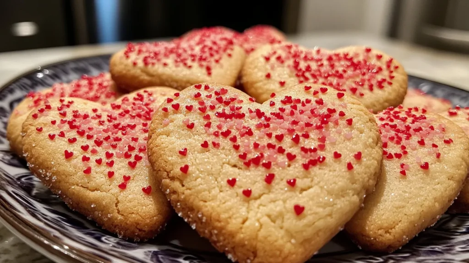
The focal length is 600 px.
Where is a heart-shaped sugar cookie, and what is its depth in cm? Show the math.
Location: (266, 166)
Opposite edges: (149, 158), (376, 175)
Size in the image = √((376 - 149)² + (175 - 158)²) = 228 px
True size ≈ 7.0 cm
Distance = focal length × true size / size in the image = 600 × 7.0 / 228 = 18.4 cm
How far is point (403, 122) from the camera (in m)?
0.216
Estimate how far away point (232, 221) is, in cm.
17.5
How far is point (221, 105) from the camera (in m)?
0.201
